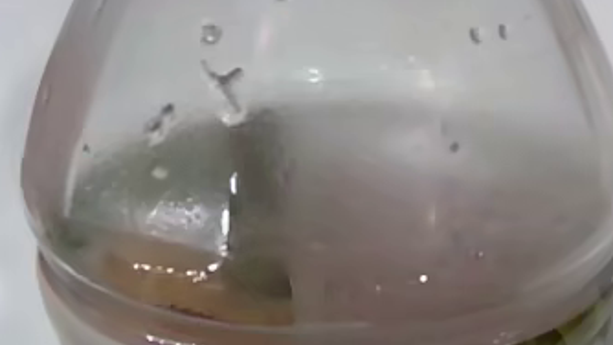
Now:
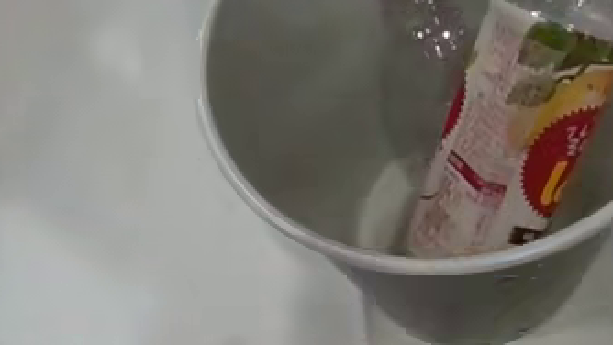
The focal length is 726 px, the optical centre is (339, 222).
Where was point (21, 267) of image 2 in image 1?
out of view
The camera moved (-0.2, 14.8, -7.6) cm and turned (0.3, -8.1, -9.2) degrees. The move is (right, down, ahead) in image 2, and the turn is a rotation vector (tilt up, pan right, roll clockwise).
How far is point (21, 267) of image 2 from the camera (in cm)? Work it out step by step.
Match in image 1: out of view, so can't triangulate
Estimated depth ≈ 55.4 cm
